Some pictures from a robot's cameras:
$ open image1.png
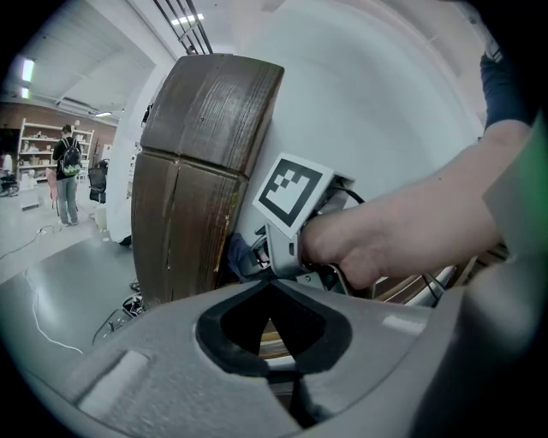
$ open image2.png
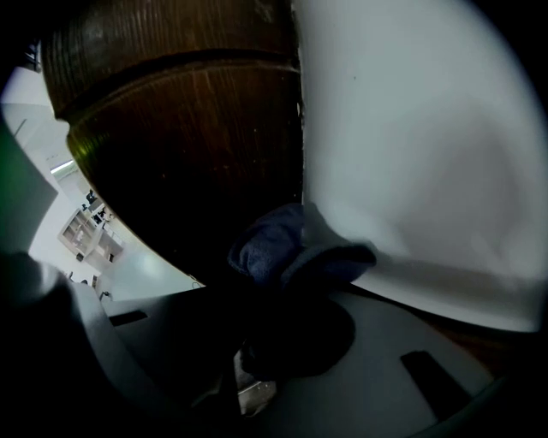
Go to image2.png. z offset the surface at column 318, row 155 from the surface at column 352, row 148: 3 centimeters
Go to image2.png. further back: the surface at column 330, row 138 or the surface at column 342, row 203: the surface at column 342, row 203
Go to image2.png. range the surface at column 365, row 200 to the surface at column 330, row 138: 6 centimeters
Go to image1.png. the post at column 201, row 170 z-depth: 13 centimeters
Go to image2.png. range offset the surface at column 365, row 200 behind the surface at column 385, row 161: 3 centimeters
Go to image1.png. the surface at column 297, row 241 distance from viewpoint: 10 centimeters
